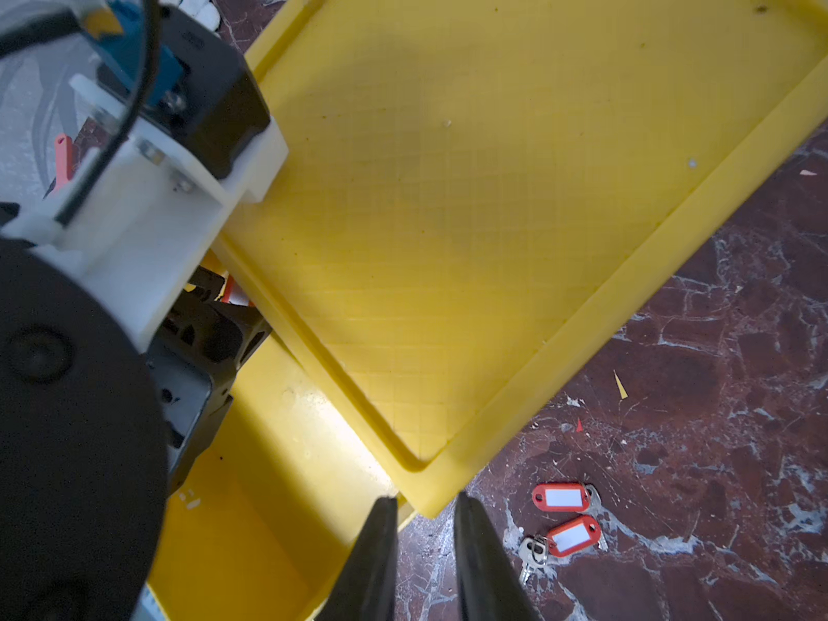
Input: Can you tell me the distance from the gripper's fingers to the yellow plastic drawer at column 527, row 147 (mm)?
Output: approximately 118 mm
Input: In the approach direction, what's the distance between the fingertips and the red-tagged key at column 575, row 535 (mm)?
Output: approximately 134 mm
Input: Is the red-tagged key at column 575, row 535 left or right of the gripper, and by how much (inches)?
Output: right: 5.3 in
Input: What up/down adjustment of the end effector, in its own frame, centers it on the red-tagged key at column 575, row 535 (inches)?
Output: down: 8.5 in
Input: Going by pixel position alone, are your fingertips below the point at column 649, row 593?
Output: no
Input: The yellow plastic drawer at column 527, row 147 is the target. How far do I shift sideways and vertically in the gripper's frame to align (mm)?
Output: right: 37 mm; up: 81 mm
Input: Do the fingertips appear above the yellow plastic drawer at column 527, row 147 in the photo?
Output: no
